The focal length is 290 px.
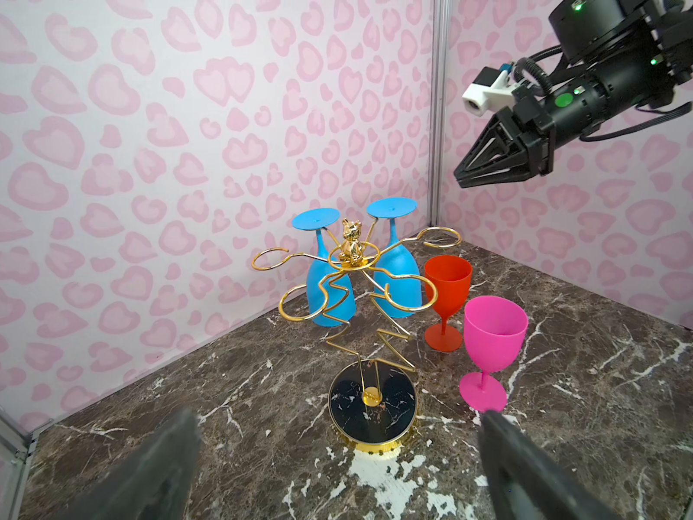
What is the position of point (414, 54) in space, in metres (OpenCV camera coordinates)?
(0.187, -0.531, 0.811)

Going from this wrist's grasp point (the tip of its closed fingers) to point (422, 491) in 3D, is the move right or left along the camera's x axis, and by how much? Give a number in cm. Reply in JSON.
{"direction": "right", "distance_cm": 10.9}

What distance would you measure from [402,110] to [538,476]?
0.914m

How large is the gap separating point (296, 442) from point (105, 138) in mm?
593

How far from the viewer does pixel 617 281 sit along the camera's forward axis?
0.713 m

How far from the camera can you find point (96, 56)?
45.9cm

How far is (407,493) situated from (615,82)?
1.706 ft

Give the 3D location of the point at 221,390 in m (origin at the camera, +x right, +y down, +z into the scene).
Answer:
(-0.255, 0.247, 0.581)

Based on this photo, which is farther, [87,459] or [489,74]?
[87,459]

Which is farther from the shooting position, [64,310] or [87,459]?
[64,310]

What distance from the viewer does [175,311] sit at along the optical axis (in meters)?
0.661

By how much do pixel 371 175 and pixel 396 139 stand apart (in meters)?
0.128

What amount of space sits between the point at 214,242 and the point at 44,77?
0.362 meters

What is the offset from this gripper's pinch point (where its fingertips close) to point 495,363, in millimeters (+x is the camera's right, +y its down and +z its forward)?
(223, 92, 345)

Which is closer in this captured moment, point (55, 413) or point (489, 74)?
point (489, 74)

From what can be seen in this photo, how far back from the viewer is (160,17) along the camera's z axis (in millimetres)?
490

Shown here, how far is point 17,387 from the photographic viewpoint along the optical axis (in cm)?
53.2

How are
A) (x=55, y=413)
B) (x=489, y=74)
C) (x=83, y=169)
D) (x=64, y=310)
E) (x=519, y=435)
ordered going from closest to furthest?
(x=519, y=435)
(x=489, y=74)
(x=83, y=169)
(x=64, y=310)
(x=55, y=413)

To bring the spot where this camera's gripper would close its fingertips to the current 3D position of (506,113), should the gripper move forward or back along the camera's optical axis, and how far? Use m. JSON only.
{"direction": "forward", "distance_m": 0.255}

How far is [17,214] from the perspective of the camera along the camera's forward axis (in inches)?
18.10

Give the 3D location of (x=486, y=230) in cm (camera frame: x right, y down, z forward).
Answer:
(44.5, -8.8, 94.7)

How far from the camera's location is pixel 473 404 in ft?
1.649

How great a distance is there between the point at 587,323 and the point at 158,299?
0.914 metres

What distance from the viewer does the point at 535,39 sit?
67.4cm

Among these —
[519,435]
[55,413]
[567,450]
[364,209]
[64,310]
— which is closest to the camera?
[519,435]

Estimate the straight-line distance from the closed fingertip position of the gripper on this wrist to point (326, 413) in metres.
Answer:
0.473

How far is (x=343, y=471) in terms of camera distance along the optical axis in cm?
44.2
